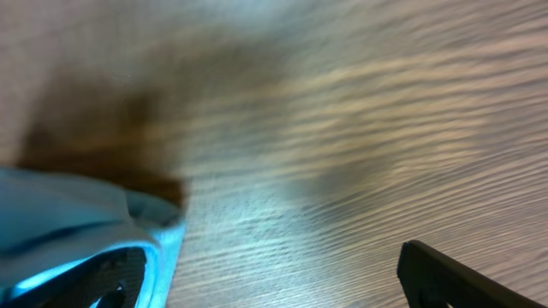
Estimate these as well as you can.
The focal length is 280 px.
In the approach direction, what's the distance between the fingertips and the grey garment at pixel [73, 218]? Use a full sentence.
Answer: Counting only the direction the gripper points, the grey garment at pixel [73, 218] is ahead of the jaw tips by 0.025 meters.
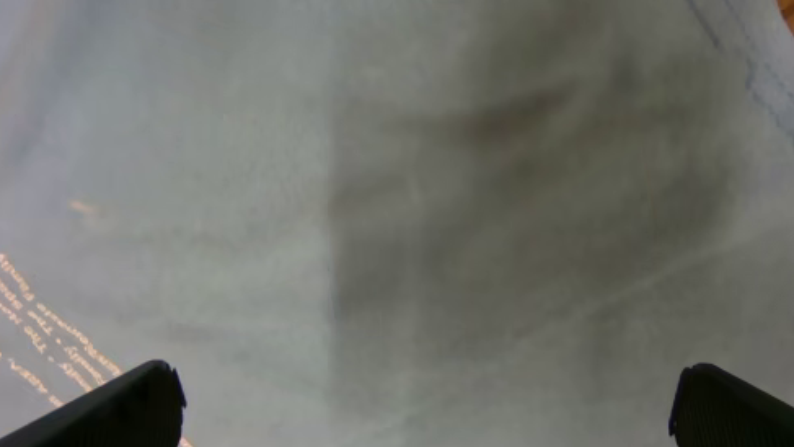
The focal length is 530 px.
In the approach direction, what's the distance between the fingertips and the grey garment at pixel [411, 160]? Use a full sentence.
Answer: Counting only the direction the gripper points, the grey garment at pixel [411, 160] is ahead of the jaw tips by 0.079 meters.
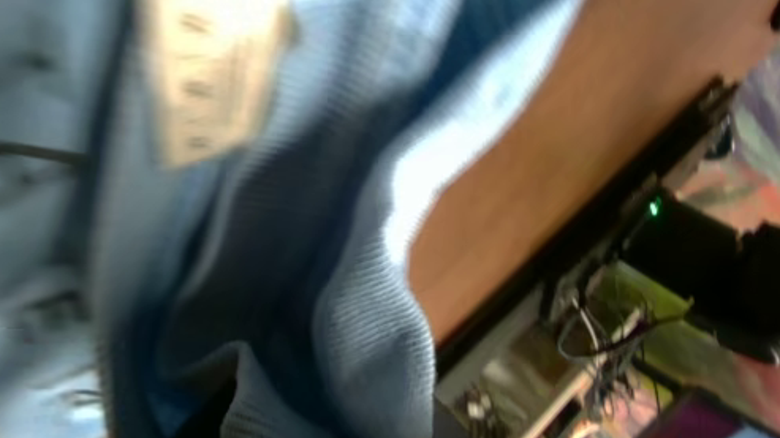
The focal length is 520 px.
In the approach direction, what's the distance between the fingertips and the grey garment at pixel [252, 242]? Use a full sentence.
Answer: Counting only the direction the gripper points, the grey garment at pixel [252, 242] is ahead of the jaw tips by 0.040 meters.
